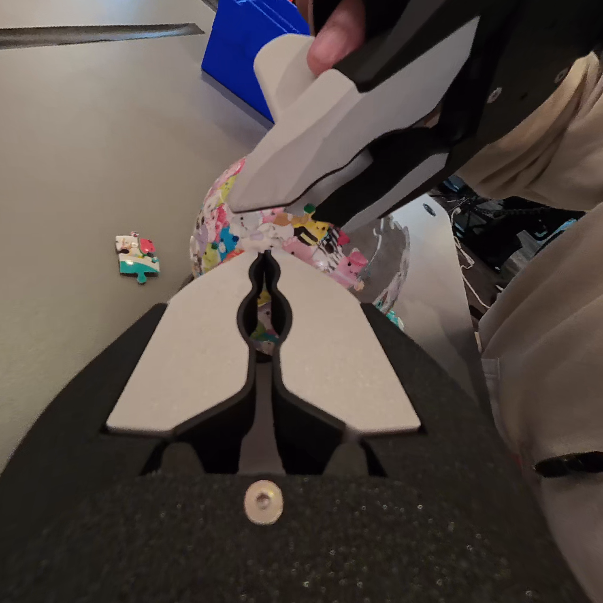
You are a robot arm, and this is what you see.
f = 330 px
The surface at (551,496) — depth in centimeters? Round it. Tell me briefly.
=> Maybe 30 centimetres.
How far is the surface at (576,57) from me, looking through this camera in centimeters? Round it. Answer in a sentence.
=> The surface at (576,57) sits about 13 centimetres away.
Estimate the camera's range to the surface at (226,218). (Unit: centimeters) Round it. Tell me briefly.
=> Close to 14 centimetres.
